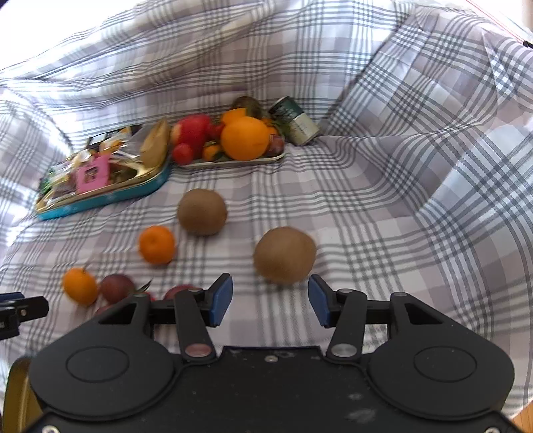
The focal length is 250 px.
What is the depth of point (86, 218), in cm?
31.6
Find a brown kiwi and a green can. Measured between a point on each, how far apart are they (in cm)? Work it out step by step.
Brown kiwi: at (285, 255), depth ≈ 20.9 cm
Green can: at (298, 122), depth ≈ 43.0 cm
Gap across the image ≈ 21.0 cm
Depth gap = 43.0 − 20.9 = 22.1 cm
Straight-line distance = √(gap across the image² + depth gap²) = √(21.0² + 22.1²) = 30.5 cm
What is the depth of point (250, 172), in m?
0.363
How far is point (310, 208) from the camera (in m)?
0.305
